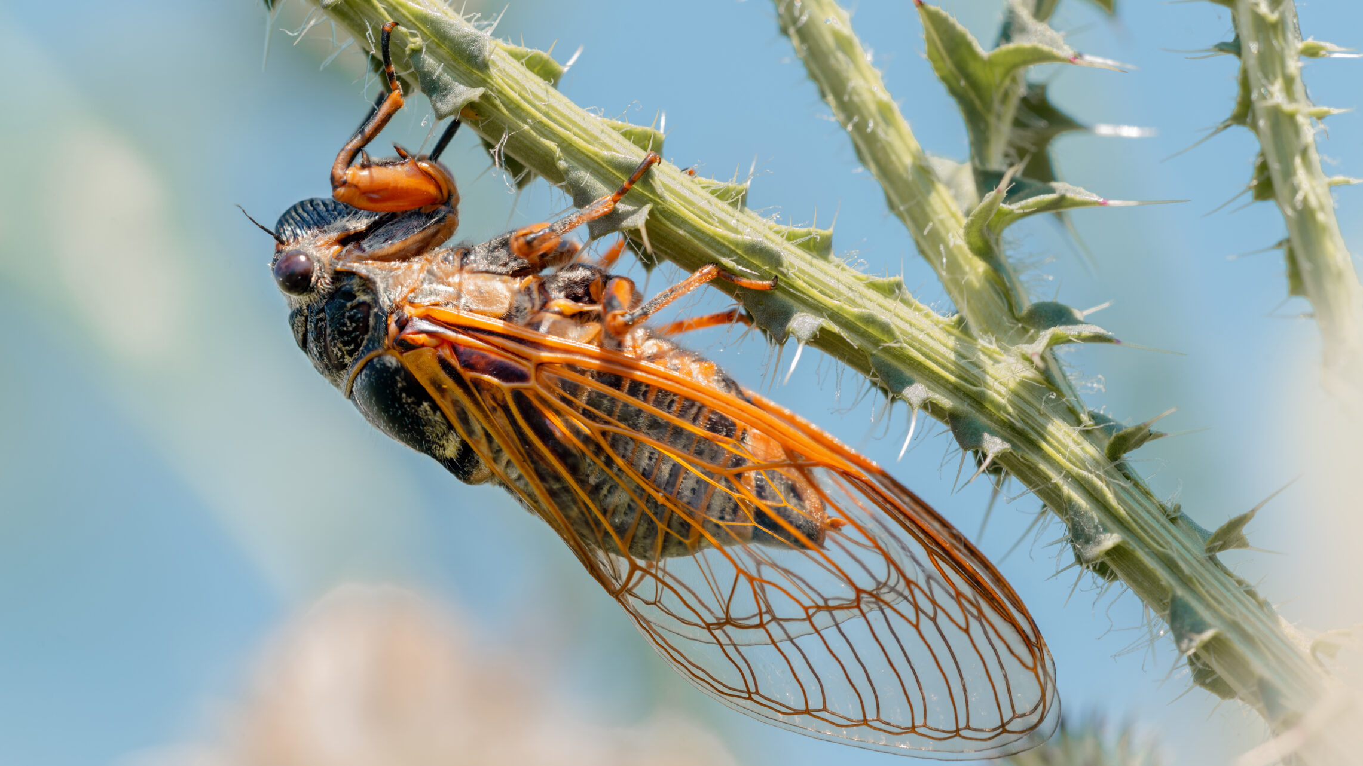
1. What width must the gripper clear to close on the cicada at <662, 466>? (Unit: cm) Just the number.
1.2
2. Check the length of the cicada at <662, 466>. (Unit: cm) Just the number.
3.1
